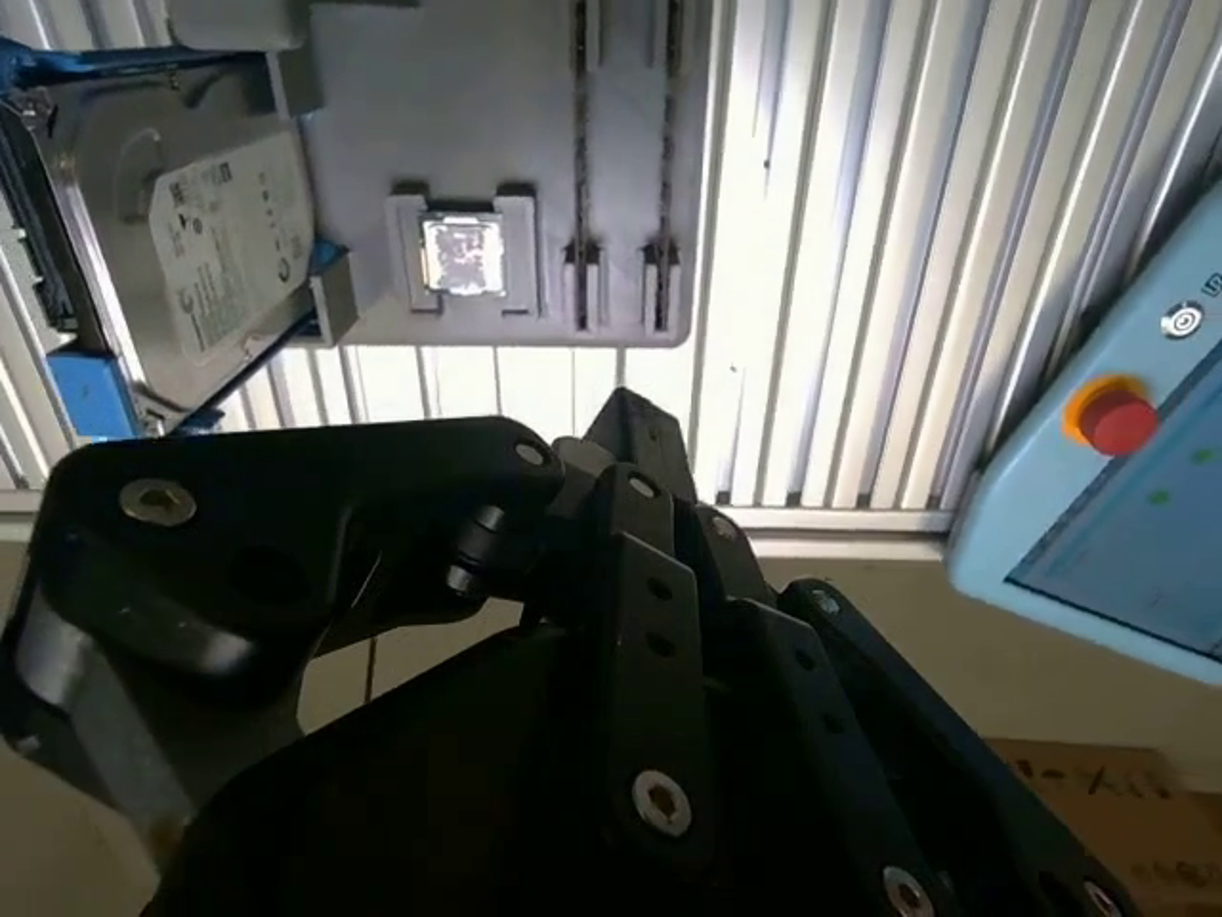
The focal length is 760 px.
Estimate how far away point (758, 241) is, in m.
0.350
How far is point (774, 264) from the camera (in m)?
0.356
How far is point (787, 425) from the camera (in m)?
0.401
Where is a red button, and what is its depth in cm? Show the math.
Position in the image: (1117, 425)
Opposite edges: (1095, 398), (1143, 446)
Span in the image = √((1143 − 1095)² + (446 − 398)²) = 68 px
Real span ≈ 3.2 cm
Depth = focal length × real span / span in the image = 760 × 3.2 / 68 = 35.8 cm
